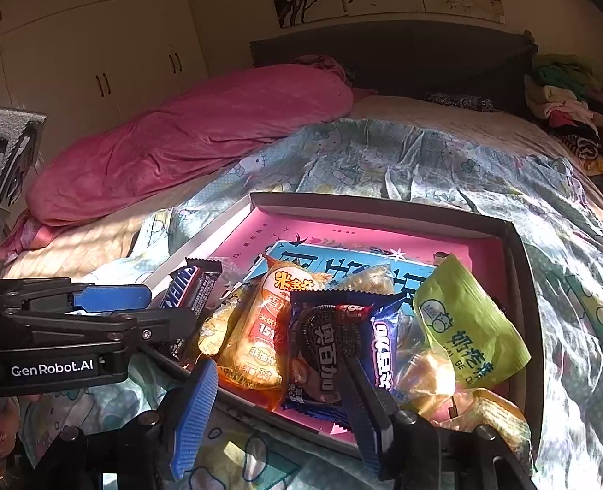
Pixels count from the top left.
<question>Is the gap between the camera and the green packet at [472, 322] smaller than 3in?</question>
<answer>nope</answer>
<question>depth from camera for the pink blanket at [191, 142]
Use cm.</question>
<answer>61cm</answer>
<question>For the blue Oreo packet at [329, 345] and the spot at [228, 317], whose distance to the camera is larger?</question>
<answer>the spot at [228, 317]</answer>
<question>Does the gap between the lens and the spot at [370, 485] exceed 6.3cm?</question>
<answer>yep</answer>
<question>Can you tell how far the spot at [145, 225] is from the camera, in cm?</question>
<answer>37cm</answer>
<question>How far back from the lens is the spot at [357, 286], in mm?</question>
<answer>173mm</answer>
